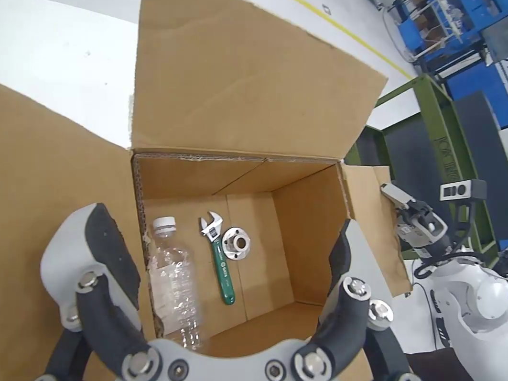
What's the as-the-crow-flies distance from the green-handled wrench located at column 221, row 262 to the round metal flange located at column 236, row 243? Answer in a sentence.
A straight line from the green-handled wrench to the round metal flange would be 4.1 centimeters long.

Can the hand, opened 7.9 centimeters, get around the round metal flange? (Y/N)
Y

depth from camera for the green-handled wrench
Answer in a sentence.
The distance from the camera to the green-handled wrench comes out to 37.1 centimeters.

